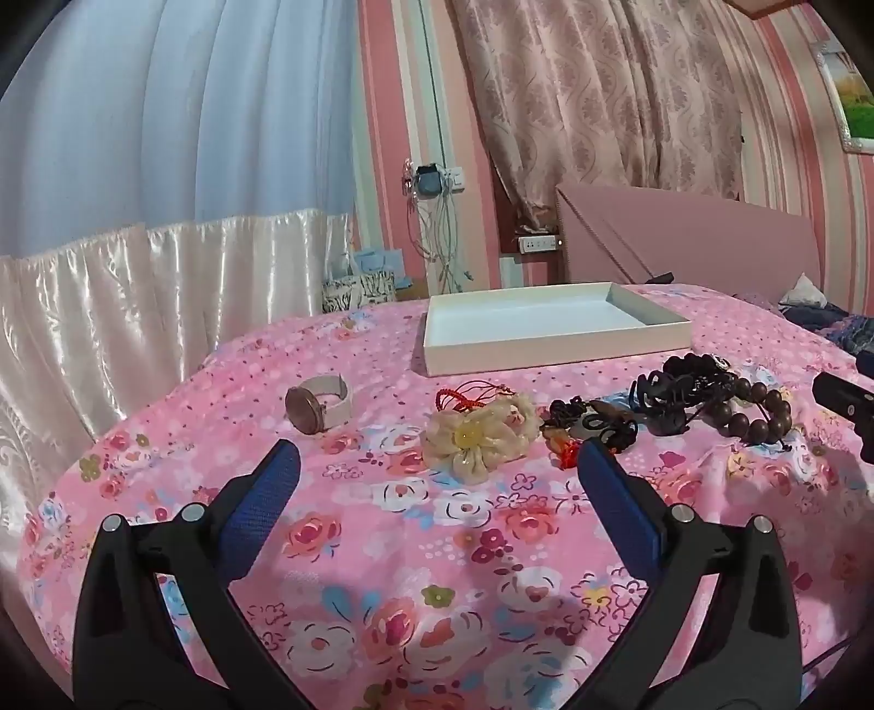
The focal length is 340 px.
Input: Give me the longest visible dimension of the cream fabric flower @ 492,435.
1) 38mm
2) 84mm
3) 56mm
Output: 2
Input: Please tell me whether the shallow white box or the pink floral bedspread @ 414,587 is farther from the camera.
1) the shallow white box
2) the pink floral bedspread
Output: 1
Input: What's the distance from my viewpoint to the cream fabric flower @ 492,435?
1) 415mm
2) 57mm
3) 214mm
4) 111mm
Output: 3
